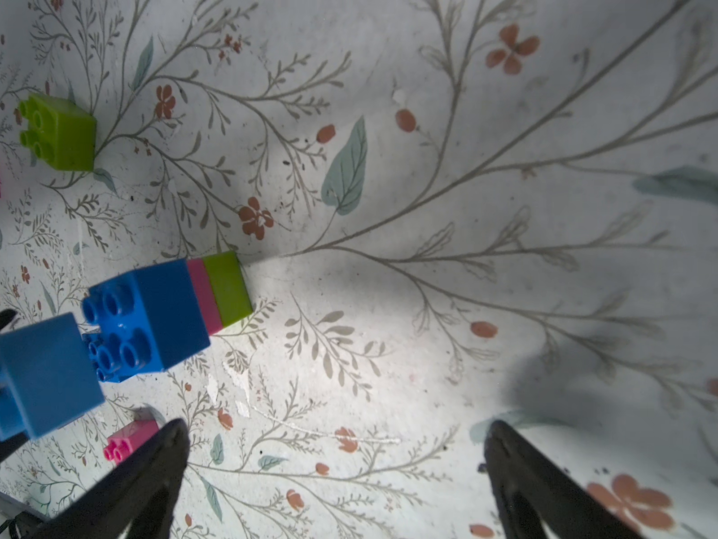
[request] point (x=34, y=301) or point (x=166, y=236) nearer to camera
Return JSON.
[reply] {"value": "point (x=166, y=236)"}
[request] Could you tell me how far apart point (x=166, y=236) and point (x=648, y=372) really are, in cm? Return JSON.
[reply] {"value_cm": 21.0}
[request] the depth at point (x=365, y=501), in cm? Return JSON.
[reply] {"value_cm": 14.5}
